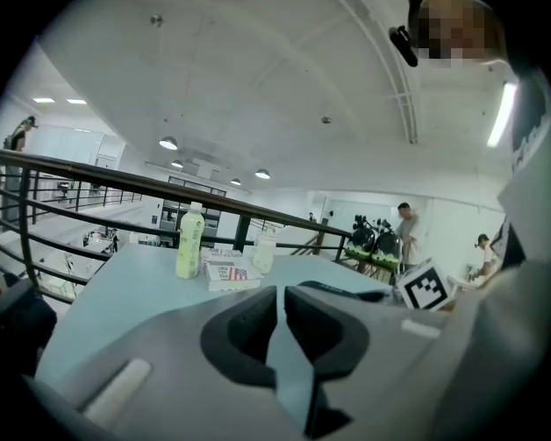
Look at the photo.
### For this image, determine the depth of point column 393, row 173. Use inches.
I'd say 97.8 in.

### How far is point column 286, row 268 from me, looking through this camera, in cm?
Approximately 62.6 cm.

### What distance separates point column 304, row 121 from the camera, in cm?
298.1 cm from the camera.

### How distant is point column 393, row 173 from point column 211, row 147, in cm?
Straight line: 666.0 cm.

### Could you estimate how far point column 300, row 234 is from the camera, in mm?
The camera is 3492 mm from point column 300, row 234.

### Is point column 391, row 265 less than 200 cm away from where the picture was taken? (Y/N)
Y

